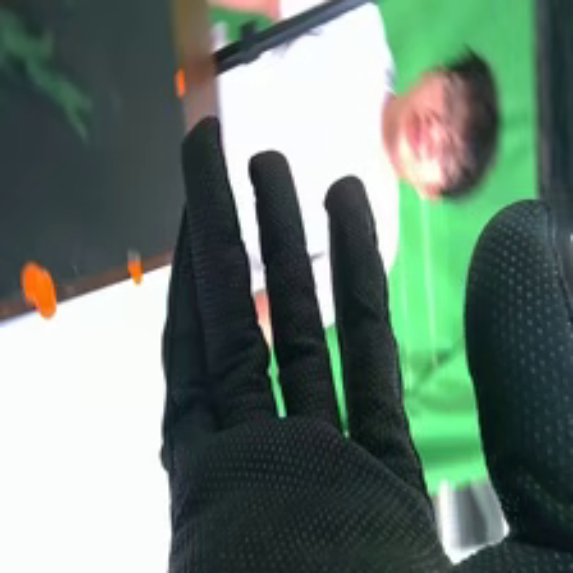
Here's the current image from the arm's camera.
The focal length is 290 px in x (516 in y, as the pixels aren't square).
Of point (144, 88) and point (438, 418), the one in front from the camera's view is point (144, 88).
Measured from the camera, the closer of point (95, 282) and point (535, 54) is point (95, 282).
Point (505, 182) sits one hundred twenty-five centimetres from the camera.
Point (505, 182) lies at a distance from point (144, 88) of about one hundred forty-five centimetres.
From the lens, point (520, 49) is about one hundred twenty-one centimetres away.
